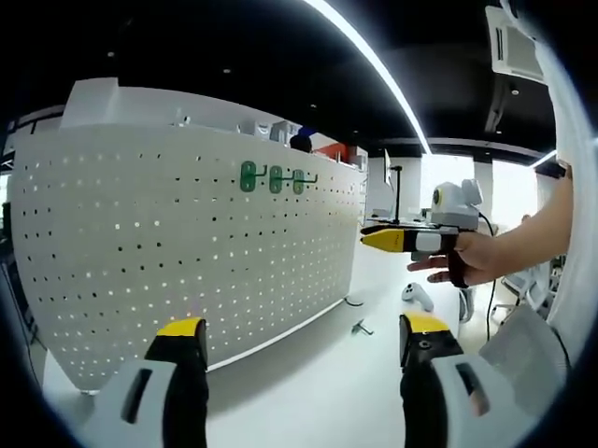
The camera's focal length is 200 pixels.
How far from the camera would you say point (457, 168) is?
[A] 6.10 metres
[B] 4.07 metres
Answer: [B] 4.07 metres
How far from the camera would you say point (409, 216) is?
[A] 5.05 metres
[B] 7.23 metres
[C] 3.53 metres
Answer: [C] 3.53 metres
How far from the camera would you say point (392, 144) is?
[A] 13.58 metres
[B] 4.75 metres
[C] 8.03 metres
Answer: [B] 4.75 metres
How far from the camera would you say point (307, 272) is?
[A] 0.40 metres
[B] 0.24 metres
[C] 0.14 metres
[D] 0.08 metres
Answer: [A] 0.40 metres
